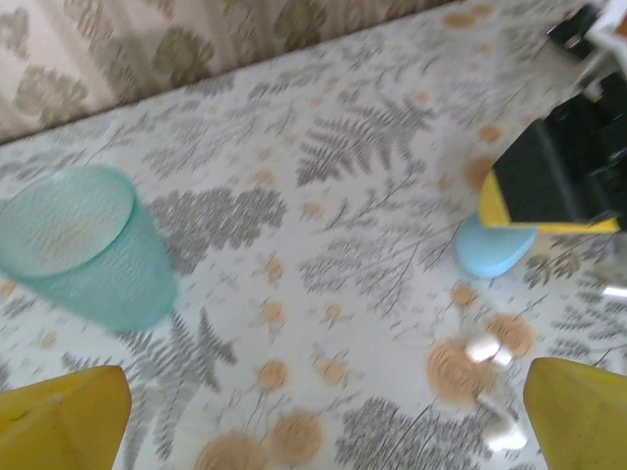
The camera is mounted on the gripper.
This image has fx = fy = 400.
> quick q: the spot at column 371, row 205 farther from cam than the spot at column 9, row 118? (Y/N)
N.
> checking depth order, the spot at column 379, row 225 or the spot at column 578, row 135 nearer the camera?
The spot at column 578, row 135.
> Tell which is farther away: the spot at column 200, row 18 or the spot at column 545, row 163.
The spot at column 200, row 18.
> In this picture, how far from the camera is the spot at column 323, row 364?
About 25.2 centimeters.
